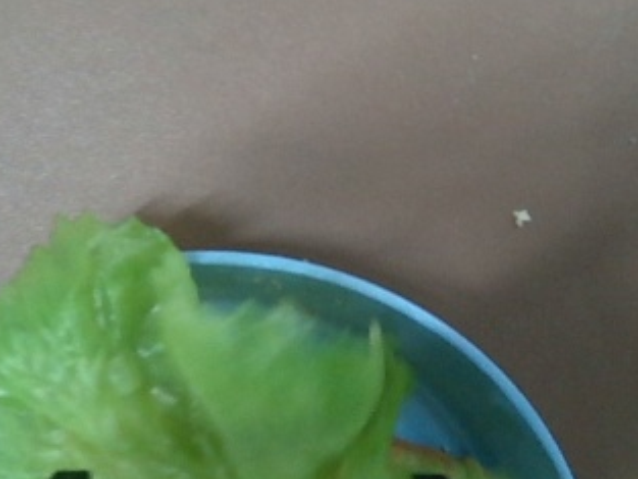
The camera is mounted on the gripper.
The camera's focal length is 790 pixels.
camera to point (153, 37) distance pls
205 mm
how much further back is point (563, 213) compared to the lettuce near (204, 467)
40 mm
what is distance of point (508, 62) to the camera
209 mm
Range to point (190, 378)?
173 mm
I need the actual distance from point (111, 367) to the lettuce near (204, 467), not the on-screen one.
30 mm
